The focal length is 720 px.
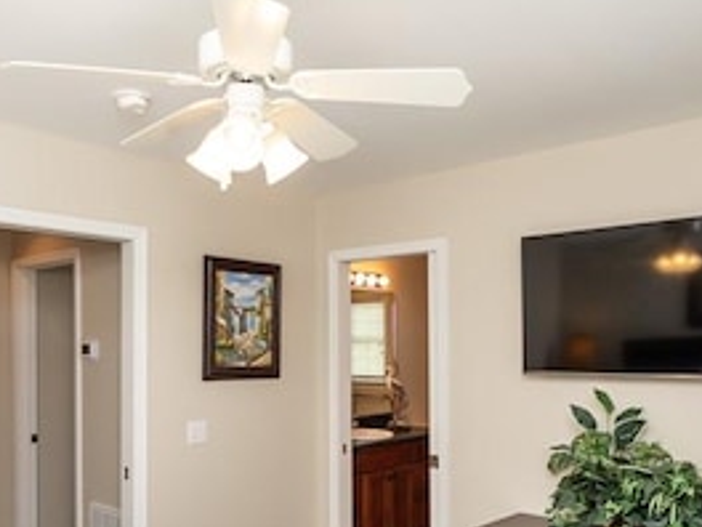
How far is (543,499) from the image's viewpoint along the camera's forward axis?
3.30 meters

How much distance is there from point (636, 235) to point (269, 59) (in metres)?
2.03

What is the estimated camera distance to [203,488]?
11.6ft

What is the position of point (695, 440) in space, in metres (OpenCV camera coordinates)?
(1.40, 0.73, 2.90)

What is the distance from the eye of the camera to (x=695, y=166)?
302cm

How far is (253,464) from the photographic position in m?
3.79

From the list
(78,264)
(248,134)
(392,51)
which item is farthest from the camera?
(78,264)

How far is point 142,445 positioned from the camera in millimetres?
3310

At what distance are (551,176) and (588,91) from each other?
2.54 feet

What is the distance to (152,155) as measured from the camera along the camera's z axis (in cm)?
349

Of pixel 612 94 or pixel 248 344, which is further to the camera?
pixel 248 344

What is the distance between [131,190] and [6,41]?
125cm

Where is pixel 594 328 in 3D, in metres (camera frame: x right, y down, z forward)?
(1.06, 0.30, 3.15)

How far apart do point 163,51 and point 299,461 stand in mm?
2538

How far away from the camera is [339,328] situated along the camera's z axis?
417cm

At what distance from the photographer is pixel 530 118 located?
9.78 feet

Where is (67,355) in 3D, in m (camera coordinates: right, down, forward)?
(-1.90, 0.63, 4.70)

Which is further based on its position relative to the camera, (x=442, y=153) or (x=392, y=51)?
(x=442, y=153)

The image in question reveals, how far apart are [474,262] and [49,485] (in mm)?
3087

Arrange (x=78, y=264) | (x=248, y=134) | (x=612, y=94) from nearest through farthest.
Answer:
(x=248, y=134)
(x=612, y=94)
(x=78, y=264)

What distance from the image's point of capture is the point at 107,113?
2865 millimetres

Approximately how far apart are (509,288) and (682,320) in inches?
33.1

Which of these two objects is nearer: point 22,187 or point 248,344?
point 22,187
